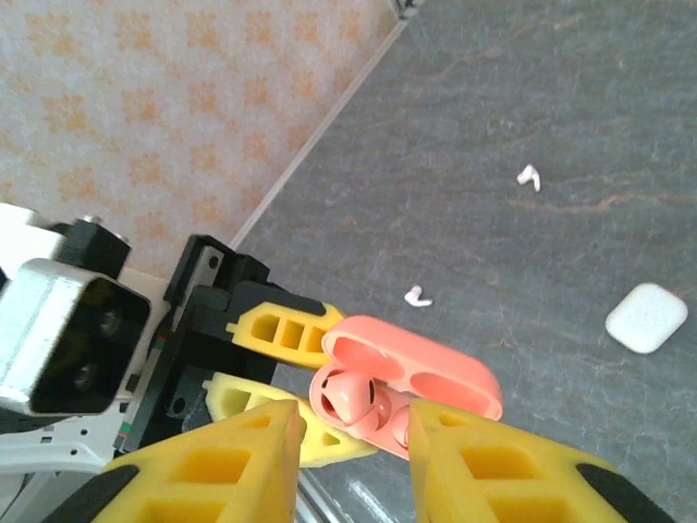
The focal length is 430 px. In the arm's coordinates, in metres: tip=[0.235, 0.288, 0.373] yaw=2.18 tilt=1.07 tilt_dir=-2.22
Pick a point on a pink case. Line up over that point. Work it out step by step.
Pink case: at (403, 360)
Going straight down, the gripper lands at: (558, 483)
Gap right in the picture ≈ -0.003 m
Gap up in the picture ≈ 0.023 m
Picture right, in the arm's axes = (cos(yaw), sin(yaw)) = (cos(2.18), sin(2.18)) = (-0.572, 0.820)
Picture up, in the arm's axes = (-sin(yaw), cos(yaw)) = (-0.820, -0.572)
Move = gap right × picture right + gap up × picture up = -0.003 × (-0.572, 0.820) + 0.023 × (-0.820, -0.572) = (-0.017, -0.016) m
Target = tip + move = (0.235, 0.288) + (-0.017, -0.016) = (0.218, 0.272) m
Distance to move = √((-0.017)² + (-0.016)²) = 0.023 m
Lined up before the move (within 0.02 m)? 0.023 ≥ 0.02, so no
